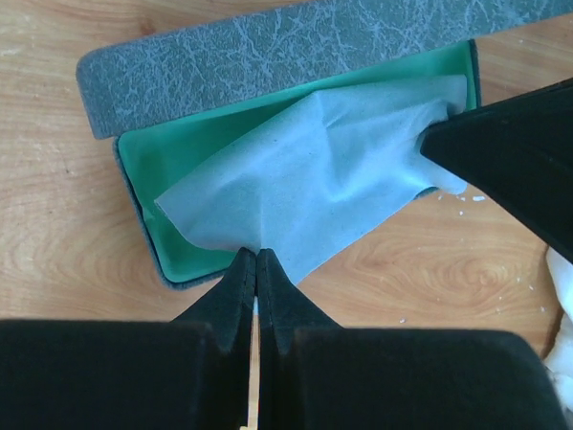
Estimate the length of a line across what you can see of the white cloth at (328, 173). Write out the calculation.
Real size ≈ 6.1 cm
Endpoints: (291, 105), (362, 235)
Apparent size = sqrt((362 - 291)^2 + (235 - 105)^2) = 148 px
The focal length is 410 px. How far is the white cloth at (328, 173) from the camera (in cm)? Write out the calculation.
Depth = focal length * real size / apparent size = 410 * 6.1 / 148 = 16.9 cm
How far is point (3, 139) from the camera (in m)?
0.146
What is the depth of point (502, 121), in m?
0.135
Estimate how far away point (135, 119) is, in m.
0.079
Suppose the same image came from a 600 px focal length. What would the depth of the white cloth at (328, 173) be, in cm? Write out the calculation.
Depth = focal length * real size / apparent size = 600 * 6.1 / 148 = 24.7 cm
